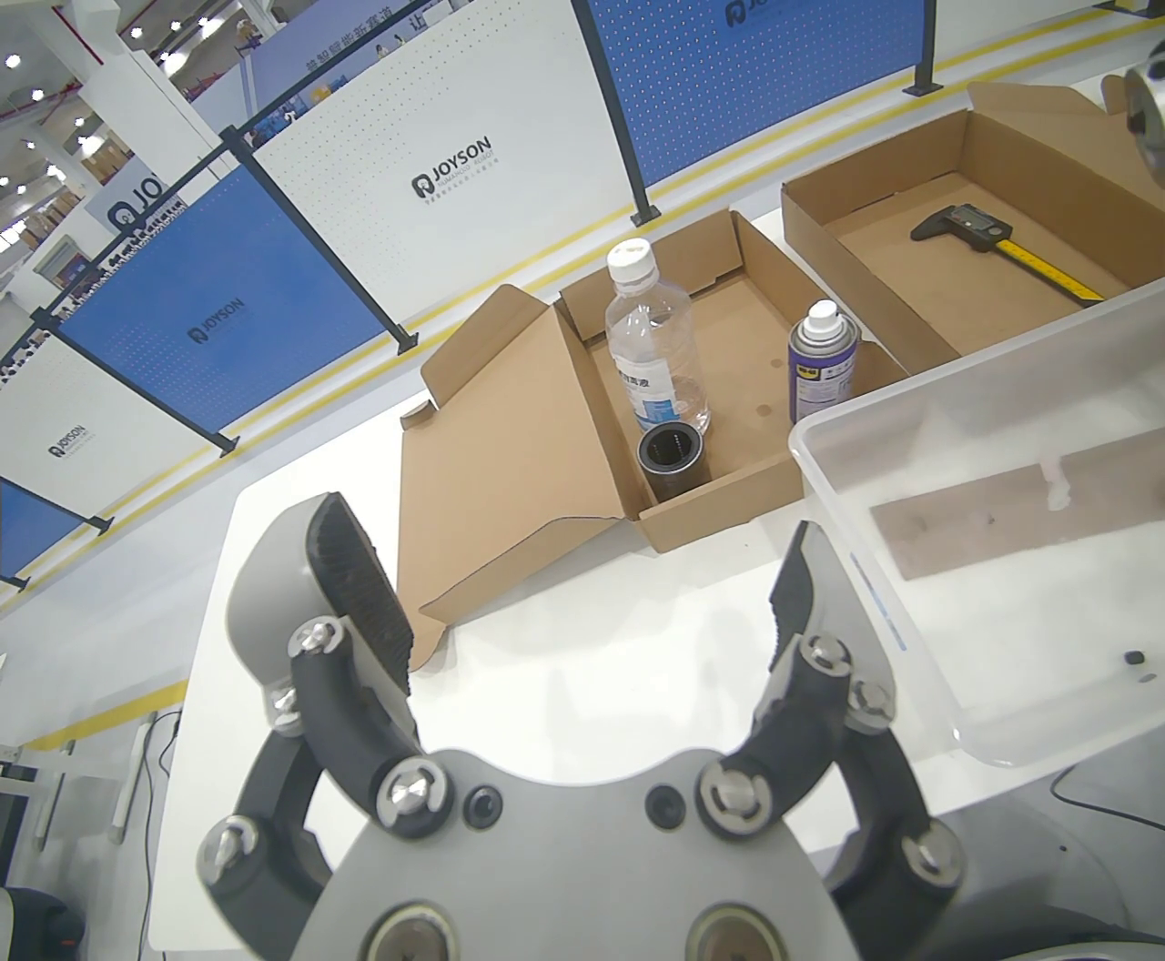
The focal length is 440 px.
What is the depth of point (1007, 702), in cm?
23.5
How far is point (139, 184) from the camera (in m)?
1.888
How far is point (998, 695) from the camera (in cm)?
23.8
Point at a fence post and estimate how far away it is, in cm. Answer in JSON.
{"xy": [232, 138], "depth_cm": 168.0}
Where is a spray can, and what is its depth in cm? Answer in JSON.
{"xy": [823, 345], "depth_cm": 28.9}
